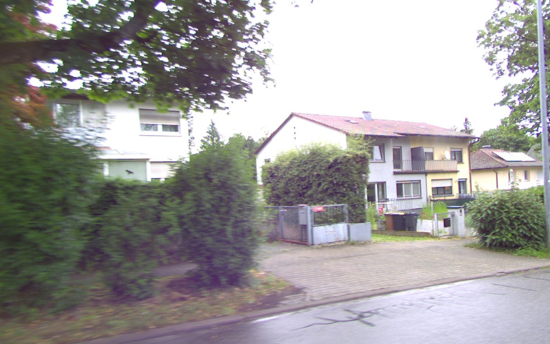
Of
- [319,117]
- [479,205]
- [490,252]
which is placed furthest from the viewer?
[319,117]

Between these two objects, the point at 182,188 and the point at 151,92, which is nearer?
the point at 182,188

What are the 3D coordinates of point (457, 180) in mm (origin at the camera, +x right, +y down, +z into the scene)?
(17747, 854, 36614)

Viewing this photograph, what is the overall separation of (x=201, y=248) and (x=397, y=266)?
448 centimetres

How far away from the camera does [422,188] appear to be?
31456 mm

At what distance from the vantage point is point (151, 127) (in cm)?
1872

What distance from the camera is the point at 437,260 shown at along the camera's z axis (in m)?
8.83

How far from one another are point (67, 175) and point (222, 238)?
244 centimetres

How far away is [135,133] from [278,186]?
8.00 metres

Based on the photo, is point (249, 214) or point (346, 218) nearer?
point (249, 214)

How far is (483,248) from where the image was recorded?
10960 millimetres

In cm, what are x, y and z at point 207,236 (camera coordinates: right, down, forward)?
(-107, 98, 582)

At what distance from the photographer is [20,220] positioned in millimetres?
4302

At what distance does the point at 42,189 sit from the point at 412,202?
29731mm

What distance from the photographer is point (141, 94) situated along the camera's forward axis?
8143 mm

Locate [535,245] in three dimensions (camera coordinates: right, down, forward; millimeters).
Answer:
(7516, 2060, 10819)

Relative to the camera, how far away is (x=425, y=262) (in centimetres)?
869

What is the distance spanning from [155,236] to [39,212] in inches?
60.1

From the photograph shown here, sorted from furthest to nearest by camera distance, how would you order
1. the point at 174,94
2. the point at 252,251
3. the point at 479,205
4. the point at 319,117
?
the point at 319,117, the point at 479,205, the point at 174,94, the point at 252,251

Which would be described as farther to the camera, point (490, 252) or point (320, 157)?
point (320, 157)

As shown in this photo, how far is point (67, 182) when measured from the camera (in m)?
4.73

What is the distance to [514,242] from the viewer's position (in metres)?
11.1

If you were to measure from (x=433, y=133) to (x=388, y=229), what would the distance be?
21.9m
